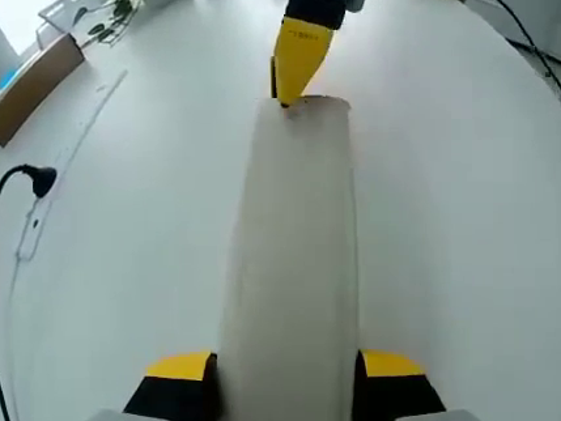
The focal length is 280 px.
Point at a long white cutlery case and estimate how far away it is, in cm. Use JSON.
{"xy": [292, 302], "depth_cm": 10.0}
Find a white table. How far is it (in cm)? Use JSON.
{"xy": [501, 237], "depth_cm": 13.5}
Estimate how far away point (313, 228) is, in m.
0.114
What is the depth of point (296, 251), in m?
0.110
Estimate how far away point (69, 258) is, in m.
0.171
